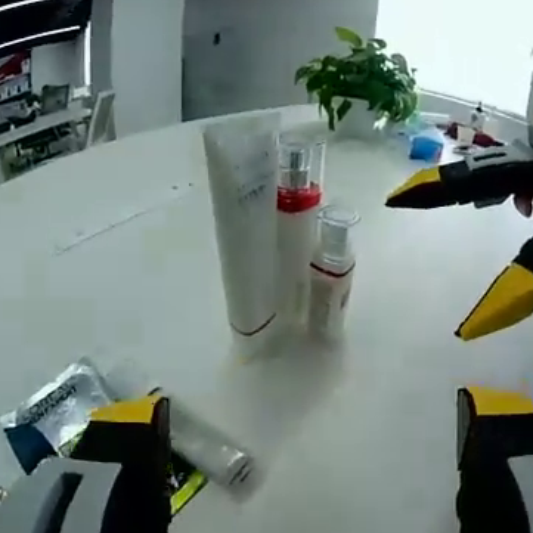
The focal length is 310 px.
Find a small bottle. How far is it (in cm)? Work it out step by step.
Position in the image: (334, 262)
Edges: (311, 268), (352, 275)
Span in pixels = √((352 - 311)² + (275 - 268)²) = 42 px
Real span ≈ 3.0 cm
Distance = focal length × real span / span in pixels = 310 × 3.0 / 42 = 22.1 cm
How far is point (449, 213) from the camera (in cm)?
53.2
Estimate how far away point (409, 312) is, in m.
0.312
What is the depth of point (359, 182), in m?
0.606
